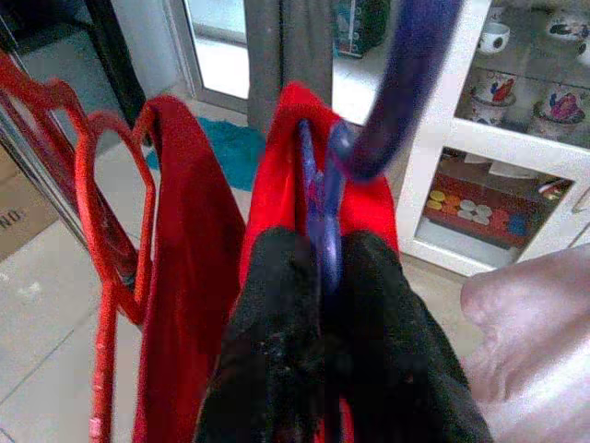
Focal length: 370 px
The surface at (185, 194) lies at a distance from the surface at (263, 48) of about 1.012 meters.
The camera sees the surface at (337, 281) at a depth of 0.077 meters.
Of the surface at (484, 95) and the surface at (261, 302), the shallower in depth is the surface at (261, 302).
